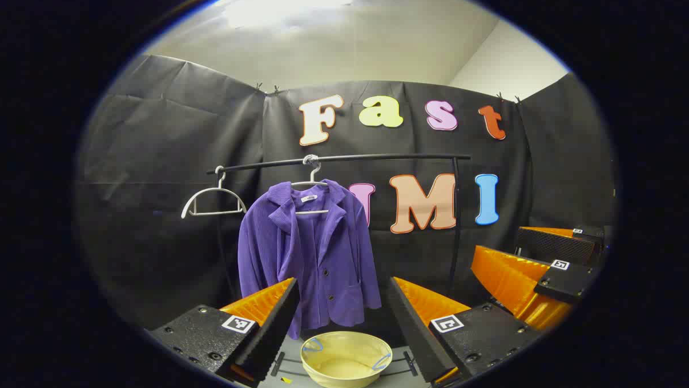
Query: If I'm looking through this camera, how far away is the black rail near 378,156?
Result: 20.0 in
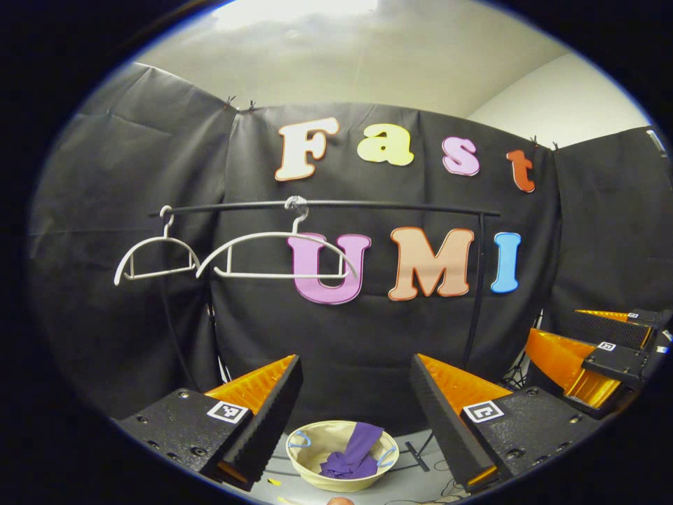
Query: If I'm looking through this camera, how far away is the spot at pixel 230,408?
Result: 2.6 in
